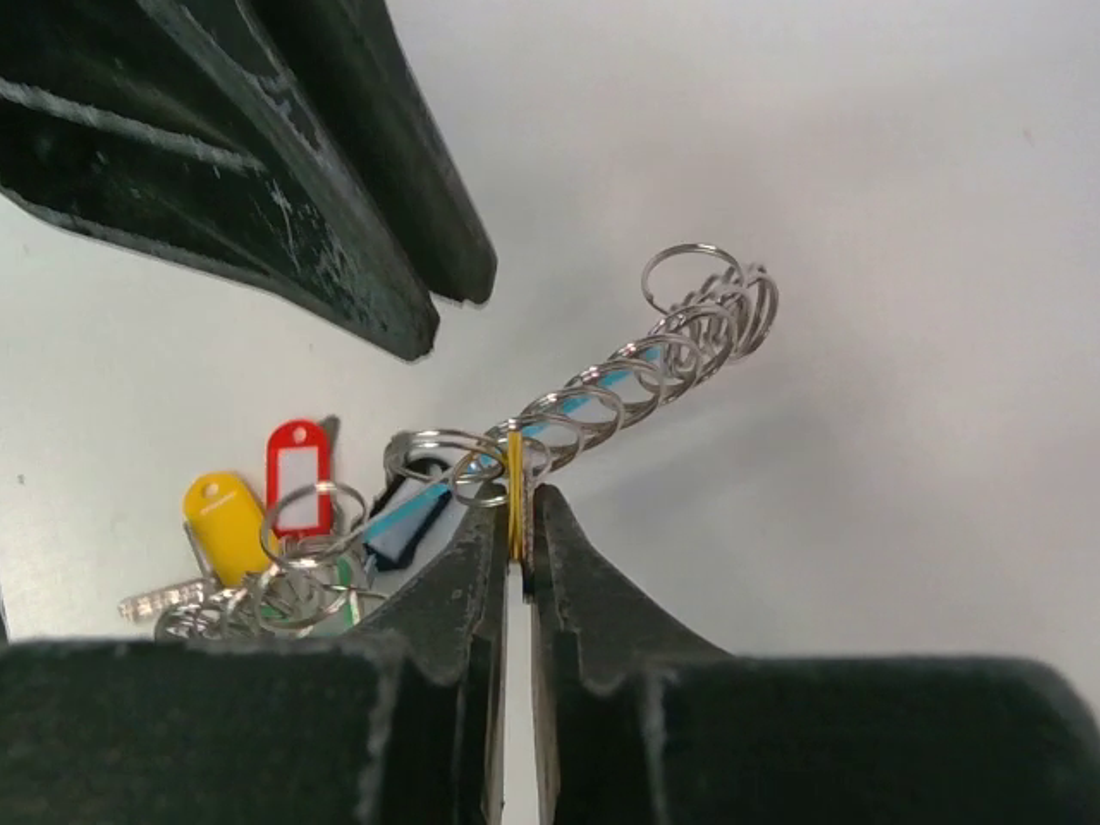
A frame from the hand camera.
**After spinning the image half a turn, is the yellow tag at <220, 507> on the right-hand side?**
Yes

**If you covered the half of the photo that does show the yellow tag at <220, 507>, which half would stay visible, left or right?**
Right

